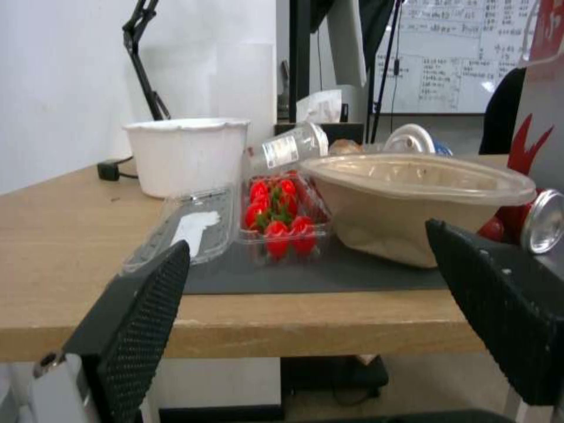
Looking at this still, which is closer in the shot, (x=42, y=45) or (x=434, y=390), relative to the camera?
(x=42, y=45)

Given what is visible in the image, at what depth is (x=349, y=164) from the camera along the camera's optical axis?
0.352 m

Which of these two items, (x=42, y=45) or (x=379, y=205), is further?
(x=42, y=45)

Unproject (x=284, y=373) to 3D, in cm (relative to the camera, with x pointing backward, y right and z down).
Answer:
(-109.8, 0.0, 45.1)

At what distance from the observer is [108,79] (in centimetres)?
76.4

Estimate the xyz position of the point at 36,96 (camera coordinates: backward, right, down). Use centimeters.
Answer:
(-76.7, -68.1, -25.1)

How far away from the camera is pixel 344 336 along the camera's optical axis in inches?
7.92

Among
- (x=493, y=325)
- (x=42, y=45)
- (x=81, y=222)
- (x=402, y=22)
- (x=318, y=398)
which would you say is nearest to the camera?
(x=493, y=325)

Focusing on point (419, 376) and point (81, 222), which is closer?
point (81, 222)

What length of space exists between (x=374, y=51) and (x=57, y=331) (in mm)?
1384

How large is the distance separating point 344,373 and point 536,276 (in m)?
1.135

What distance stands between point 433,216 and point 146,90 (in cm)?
66.4

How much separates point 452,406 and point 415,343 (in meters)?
1.144

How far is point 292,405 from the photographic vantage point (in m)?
1.077

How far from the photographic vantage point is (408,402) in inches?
43.21

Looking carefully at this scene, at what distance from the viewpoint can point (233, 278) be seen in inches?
9.74

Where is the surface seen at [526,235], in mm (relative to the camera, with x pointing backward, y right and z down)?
(-271, 231, 12)

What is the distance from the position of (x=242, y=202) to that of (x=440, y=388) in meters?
1.158

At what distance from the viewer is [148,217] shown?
0.395m

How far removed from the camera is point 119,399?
70mm

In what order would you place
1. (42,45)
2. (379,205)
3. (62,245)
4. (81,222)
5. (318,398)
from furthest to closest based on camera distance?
(318,398) > (42,45) > (81,222) > (62,245) > (379,205)

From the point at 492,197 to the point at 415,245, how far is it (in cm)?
6.5

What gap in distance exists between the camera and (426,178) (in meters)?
0.308
